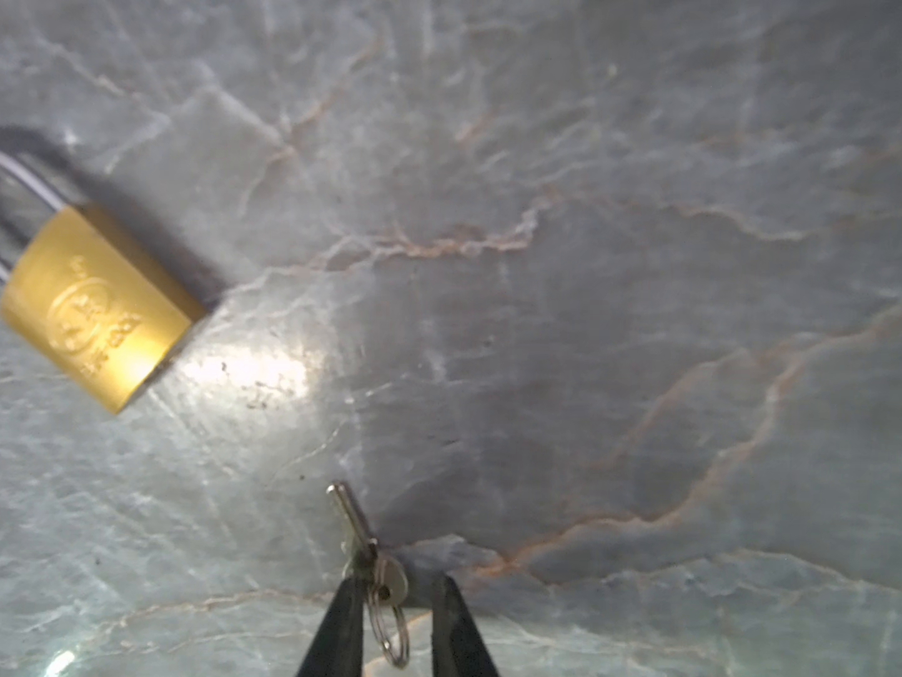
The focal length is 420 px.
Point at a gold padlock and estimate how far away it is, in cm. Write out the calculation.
Location: (92, 300)
Endpoints: (4, 320), (102, 210)
Size in pixels = sqrt((102 - 4)**2 + (320 - 210)**2) = 147 px
True size ~ 2.4 cm
Depth = focal length * true size / size in pixels = 420 * 2.4 / 147 = 6.9 cm
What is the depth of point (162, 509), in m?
0.096
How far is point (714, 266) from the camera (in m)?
0.066
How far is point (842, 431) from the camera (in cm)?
7.4
